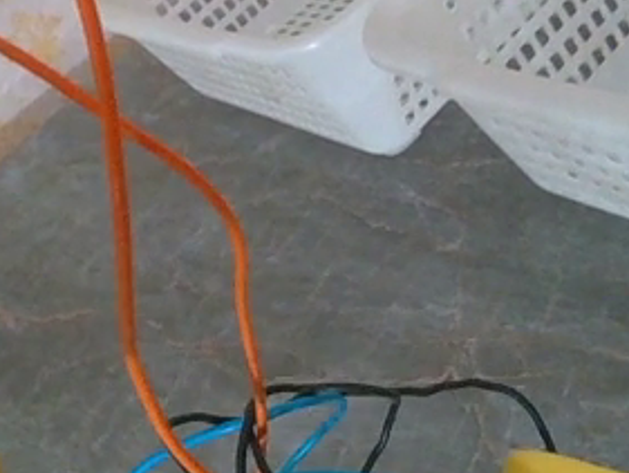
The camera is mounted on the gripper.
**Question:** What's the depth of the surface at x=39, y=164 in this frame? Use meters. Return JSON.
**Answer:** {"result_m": 0.627}

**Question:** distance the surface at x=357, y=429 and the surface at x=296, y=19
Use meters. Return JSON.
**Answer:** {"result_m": 0.329}

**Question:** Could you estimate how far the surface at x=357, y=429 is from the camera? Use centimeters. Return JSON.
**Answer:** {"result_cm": 35.0}

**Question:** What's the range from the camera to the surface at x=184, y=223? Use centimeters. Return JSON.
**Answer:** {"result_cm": 49.6}

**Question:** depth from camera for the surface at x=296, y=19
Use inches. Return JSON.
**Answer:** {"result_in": 23.2}

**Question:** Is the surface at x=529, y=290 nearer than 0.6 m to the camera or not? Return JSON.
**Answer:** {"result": true}

